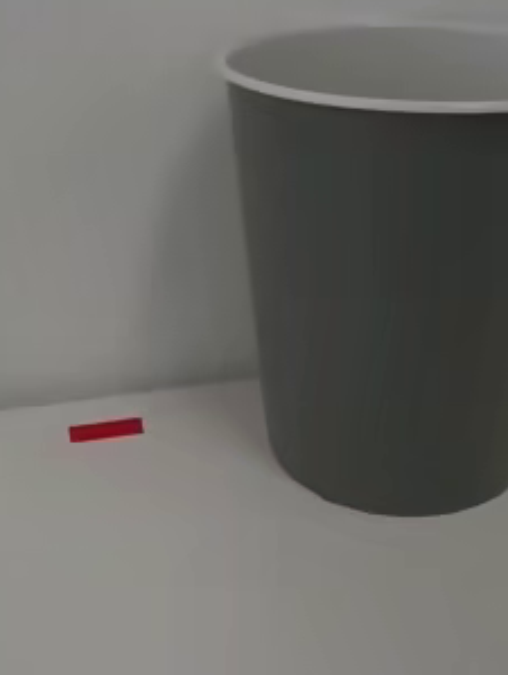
From where the picture was taken, pixel (19, 339) is about 57.7 cm away.
The distance from the camera to pixel (265, 342) is 49.3 cm.
The distance from the camera to pixel (303, 563) exceeds that to pixel (396, 107) by 9.6 cm.
